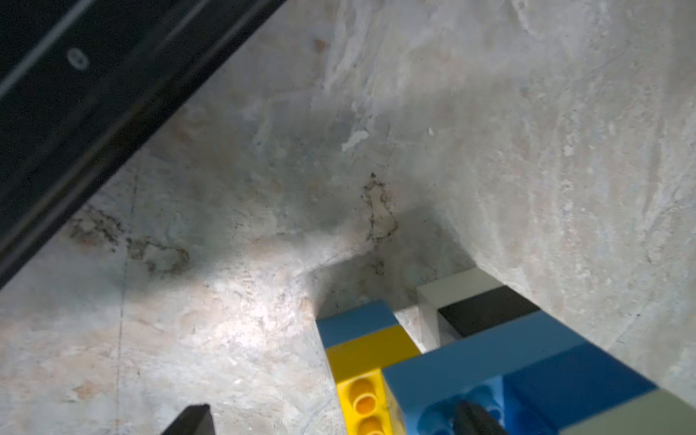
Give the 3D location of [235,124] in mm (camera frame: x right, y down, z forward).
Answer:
(-40, -30, 117)

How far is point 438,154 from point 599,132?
0.08 metres

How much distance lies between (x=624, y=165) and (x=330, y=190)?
14.4 cm

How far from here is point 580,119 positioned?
154mm

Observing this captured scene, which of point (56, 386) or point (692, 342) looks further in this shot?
point (692, 342)

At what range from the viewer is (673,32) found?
0.511ft

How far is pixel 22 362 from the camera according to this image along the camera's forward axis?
11.6 centimetres

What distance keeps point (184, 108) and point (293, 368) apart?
10.9 centimetres

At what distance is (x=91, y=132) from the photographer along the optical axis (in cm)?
7.1

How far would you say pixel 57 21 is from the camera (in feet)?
0.22

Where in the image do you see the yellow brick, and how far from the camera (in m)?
(367, 412), 0.110 m

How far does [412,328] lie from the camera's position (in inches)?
6.24

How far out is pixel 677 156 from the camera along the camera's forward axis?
175mm

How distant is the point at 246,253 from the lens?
12.9cm

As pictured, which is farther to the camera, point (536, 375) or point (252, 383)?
point (252, 383)

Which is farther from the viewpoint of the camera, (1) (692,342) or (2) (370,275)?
(1) (692,342)

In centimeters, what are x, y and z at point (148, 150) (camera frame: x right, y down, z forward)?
(-6.9, -2.1, 11.1)

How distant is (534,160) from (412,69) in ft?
0.23
